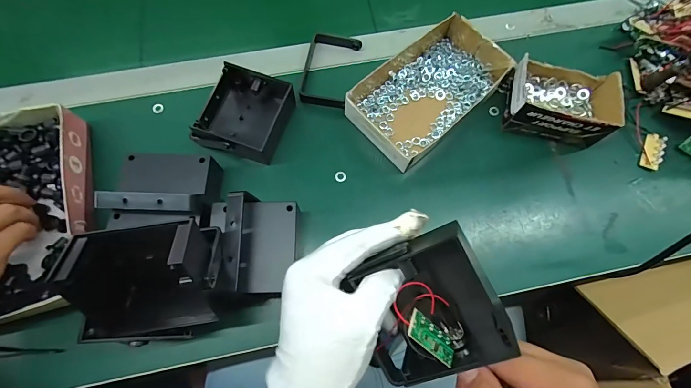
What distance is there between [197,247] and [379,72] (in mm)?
286

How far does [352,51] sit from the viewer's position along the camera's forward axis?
1.406 ft

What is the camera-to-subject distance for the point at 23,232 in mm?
304

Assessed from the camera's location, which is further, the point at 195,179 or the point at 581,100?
the point at 581,100

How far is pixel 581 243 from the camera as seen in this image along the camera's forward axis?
35.5 centimetres

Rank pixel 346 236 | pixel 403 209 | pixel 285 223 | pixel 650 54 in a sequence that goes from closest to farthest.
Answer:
pixel 346 236
pixel 285 223
pixel 403 209
pixel 650 54

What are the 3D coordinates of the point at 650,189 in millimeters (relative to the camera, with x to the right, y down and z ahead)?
(335, -5, 371)

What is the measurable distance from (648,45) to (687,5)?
0.078m

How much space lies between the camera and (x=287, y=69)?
41.5cm

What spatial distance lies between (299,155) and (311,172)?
0.084 feet

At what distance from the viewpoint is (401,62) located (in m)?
0.408

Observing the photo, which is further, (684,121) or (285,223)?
(684,121)

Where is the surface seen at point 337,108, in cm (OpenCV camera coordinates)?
(-1.0, -10.0, 39.6)

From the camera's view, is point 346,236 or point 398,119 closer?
point 346,236

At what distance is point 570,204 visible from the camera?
366 mm

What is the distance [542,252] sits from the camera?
0.351 m

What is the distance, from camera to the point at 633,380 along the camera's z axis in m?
0.349

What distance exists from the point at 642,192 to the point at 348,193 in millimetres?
323

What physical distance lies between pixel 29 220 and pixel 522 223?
1.595 ft

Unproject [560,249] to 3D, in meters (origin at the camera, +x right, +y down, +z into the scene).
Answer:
(0.226, 0.058, 0.353)

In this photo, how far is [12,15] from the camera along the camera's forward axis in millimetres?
599

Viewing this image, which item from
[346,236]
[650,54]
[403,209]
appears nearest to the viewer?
[346,236]

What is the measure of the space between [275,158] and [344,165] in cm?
7.8
